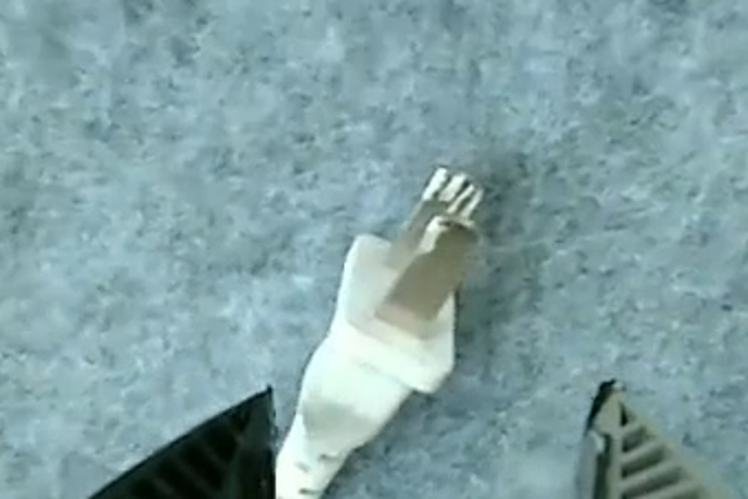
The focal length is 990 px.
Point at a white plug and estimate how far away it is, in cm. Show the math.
Location: (389, 345)
Edge pixels: (329, 332), (445, 375)
Size in pixels = √((445 - 329)² + (375 - 332)²) = 124 px
Physical size ≈ 1.4 cm
Distance from the camera = focal length · physical size / size in pixels = 990 · 1.4 / 124 = 11.2 cm
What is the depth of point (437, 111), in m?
0.12
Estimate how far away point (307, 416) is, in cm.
12.3
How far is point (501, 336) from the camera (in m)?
0.14
